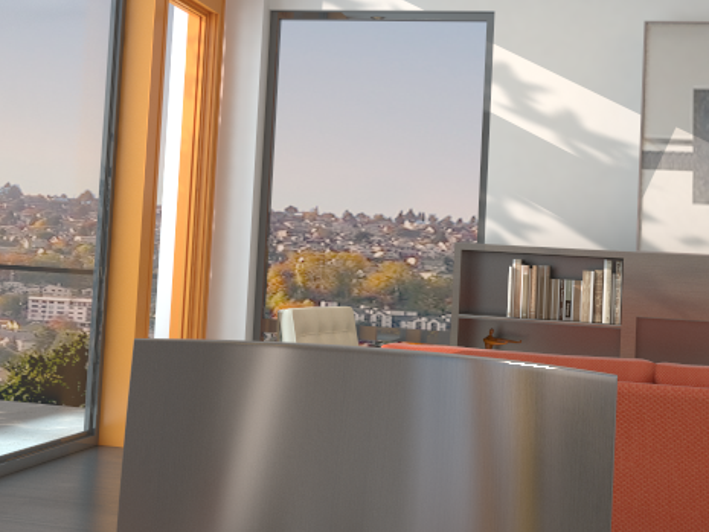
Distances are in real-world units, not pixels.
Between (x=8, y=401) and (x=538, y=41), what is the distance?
386 centimetres

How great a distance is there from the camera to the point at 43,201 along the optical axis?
628 cm

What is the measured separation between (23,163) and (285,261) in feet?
8.79

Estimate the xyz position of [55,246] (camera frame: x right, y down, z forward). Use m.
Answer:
(-1.44, -0.09, 6.45)

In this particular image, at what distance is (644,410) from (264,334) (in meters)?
5.41

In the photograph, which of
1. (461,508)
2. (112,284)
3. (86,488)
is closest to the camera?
(461,508)

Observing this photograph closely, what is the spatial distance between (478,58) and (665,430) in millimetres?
5272

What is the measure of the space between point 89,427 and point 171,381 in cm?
579

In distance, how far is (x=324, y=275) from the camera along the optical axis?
331 inches

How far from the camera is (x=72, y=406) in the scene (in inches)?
267

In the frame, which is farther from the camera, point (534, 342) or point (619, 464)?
point (534, 342)

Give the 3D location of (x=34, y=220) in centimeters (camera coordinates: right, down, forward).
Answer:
(-149, -21, 620)

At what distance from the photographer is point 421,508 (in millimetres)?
1402

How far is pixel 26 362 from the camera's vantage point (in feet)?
20.4

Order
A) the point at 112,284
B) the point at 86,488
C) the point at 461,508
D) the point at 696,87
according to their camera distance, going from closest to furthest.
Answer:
the point at 461,508 < the point at 86,488 < the point at 112,284 < the point at 696,87

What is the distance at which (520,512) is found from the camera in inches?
53.0

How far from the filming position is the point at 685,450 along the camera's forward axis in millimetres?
3208

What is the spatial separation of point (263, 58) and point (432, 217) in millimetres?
1435

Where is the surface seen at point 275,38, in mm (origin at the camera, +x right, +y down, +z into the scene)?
(-499, -1433, 8443)

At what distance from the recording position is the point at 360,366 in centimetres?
144

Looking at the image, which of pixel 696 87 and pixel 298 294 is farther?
pixel 298 294

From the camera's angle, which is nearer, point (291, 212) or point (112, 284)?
point (112, 284)

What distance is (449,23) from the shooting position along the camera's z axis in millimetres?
8254
